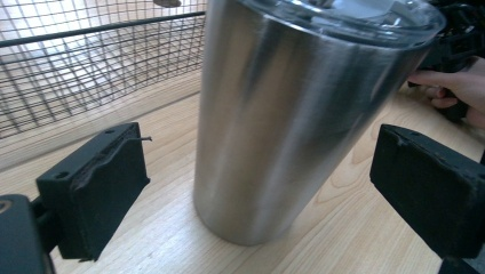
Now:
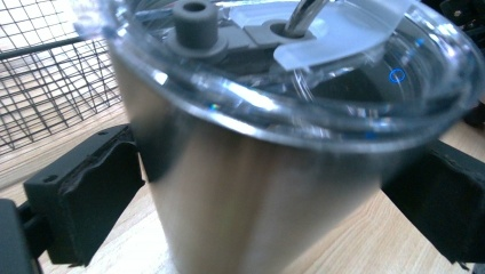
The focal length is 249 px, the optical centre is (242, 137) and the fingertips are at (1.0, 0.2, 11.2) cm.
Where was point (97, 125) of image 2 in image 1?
[101, 116]
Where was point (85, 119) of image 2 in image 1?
[89, 109]
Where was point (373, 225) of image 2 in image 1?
[368, 196]
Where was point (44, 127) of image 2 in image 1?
[49, 114]
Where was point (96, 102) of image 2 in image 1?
[101, 95]
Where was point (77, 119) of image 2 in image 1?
[81, 109]
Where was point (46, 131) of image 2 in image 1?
[50, 119]
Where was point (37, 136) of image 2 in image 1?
[41, 122]
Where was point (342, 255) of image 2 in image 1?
[343, 217]
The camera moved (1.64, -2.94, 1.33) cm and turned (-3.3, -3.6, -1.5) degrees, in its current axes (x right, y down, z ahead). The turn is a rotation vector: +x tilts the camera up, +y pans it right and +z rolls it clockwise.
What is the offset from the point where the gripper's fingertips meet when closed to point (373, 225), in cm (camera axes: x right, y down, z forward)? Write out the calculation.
In image 1: (368, 196)
Lens distortion: small
Corrected for the turn = (368, 196) rotated by (3.3, 3.6, 1.5) degrees = (385, 186)
Shift in y = 186 - 225 = -39 px
Pixels from centre = 186 - 137 = 49 px
Depth = (focal length * move down - pixels from centre * move ahead) / shift = (249 * (-2.94) - 49 * 1.33) / (-39) = (-732.06 - 65.17) / (-39) = -797.23 / (-39) = 20.4 cm
Right of the camera = (x - centre x) * depth / focal length = (373 - 242) * 20.4 / 249 = 10.7 cm
Down from the camera = (y - centre y) * depth / focal length = (225 - 137) * 20.4 / 249 = 7.2 cm
From the fingertips = (right, down, depth) - fingertips = (10.7, 7.2, 20.4) - (1.0, 0.2, 11.2) = (9.7, 7.0, 9.2) cm
Between the fingers? no
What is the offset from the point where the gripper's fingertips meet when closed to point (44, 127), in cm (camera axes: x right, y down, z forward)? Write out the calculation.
In image 1: (49, 114)
Lens distortion: small
Corrected for the turn = (49, 114) rotated by (3.3, 3.6, 1.5) degrees = (72, 96)
Shift in y = 96 - 127 = -31 px
Pixels from centre = 96 - 137 = -41 px
Depth = (focal length * move down - pixels from centre * move ahead) / shift = (249 * (-2.94) - (-41) * 1.33) / (-31) = (-732.06 - (-54.53)) / (-31) = -677.53 / (-31) = 21.9 cm
Right of the camera: about -17.7 cm
Down from the camera: about -0.9 cm
From the fingertips = (right, down, depth) - fingertips = (-17.7, -0.9, 21.9) - (1.0, 0.2, 11.2) = (-18.7, -1.1, 10.7) cm
Between the fingers? no
